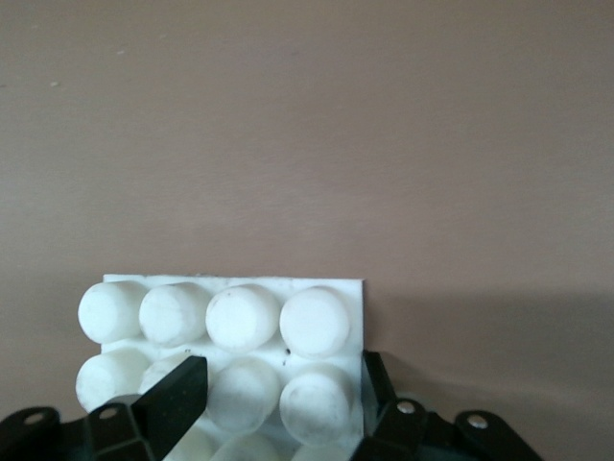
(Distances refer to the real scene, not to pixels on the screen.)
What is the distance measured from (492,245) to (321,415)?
92 millimetres

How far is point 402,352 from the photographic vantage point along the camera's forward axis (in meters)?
0.15

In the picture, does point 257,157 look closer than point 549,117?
No

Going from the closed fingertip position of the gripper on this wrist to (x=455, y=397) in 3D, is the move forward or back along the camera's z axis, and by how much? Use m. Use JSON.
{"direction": "back", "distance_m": 0.019}

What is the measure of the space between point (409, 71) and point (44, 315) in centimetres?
21.9

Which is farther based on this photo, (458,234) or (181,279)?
(181,279)

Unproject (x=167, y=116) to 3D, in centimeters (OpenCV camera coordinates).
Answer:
(-7.1, -5.8, 18.5)

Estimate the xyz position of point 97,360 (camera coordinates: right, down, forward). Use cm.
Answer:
(-9.0, 5.5, 15.7)

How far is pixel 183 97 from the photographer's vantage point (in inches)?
7.23

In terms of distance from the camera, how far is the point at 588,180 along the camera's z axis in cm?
13.9

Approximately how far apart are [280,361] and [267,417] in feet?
0.07

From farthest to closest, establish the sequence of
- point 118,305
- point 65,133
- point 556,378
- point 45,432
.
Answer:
1. point 65,133
2. point 118,305
3. point 556,378
4. point 45,432

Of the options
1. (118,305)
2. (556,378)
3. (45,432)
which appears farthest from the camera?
(118,305)

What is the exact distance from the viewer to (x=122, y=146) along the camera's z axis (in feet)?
0.63

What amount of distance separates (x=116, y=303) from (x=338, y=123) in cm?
12.3

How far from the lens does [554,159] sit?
5.59 inches

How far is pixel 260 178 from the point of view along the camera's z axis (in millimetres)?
171

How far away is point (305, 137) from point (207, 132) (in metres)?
0.05

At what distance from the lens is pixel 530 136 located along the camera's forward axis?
14.5 centimetres

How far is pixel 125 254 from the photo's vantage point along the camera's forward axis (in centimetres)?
18.6

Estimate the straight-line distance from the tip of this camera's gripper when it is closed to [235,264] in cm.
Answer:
5.1

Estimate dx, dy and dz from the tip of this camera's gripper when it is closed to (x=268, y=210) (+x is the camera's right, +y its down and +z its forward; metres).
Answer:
(-0.008, -0.069, 0.005)

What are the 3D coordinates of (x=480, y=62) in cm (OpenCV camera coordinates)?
(7.0, -6.9, 15.1)

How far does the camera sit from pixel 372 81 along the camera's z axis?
0.16 meters

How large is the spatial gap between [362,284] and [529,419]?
0.08 metres

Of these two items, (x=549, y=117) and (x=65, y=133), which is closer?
(x=549, y=117)

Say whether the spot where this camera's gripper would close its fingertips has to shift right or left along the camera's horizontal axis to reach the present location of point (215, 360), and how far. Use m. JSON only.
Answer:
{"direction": "left", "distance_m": 0.029}
